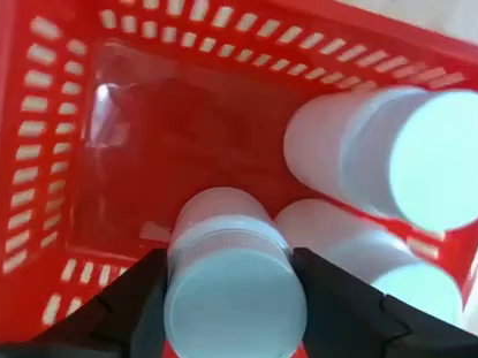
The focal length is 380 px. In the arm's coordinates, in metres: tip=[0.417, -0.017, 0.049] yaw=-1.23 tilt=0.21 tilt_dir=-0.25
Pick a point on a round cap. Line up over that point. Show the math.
Round cap: at (235, 301)
Where the gripper would land: (237, 270)
Error right in the image ≈ -0.005 m
Error up in the image ≈ 0.002 m
Image right, in the arm's axes = (cos(yaw), sin(yaw)) = (cos(-1.23), sin(-1.23)) = (0.334, -0.942)
Image up, in the arm's axes = (-sin(yaw), cos(yaw)) = (0.942, 0.334)
Move = error right × image right + error up × image up = -0.005 × (0.334, -0.942) + 0.002 × (0.942, 0.334) = (0.000, 0.005) m
Target = tip + move = (0.417, -0.017) + (0.000, 0.005) = (0.417, -0.012) m
Length of the move = √(0.000² + 0.005²) = 0.005 m
Already lined up (within 0.02 m)? 0.005 < 0.02, so yes
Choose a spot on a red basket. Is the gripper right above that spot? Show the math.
Red basket: at (74, 188)
Where the gripper would land: (237, 270)
Error right in the image ≈ -0.055 m
Error up in the image ≈ 0.018 m
Image right, in the arm's axes = (cos(yaw), sin(yaw)) = (cos(-1.23), sin(-1.23)) = (0.334, -0.942)
Image up, in the arm's axes = (-sin(yaw), cos(yaw)) = (0.942, 0.334)
Move = error right × image right + error up × image up = -0.055 × (0.334, -0.942) + 0.018 × (0.942, 0.334) = (-0.001, 0.058) m
Target = tip + move = (0.417, -0.017) + (-0.001, 0.058) = (0.416, 0.041) m
Length of the move = √((-0.001)² + 0.058²) = 0.058 m
Lined up (within 0.02 m)? 0.058 ≥ 0.02, so no
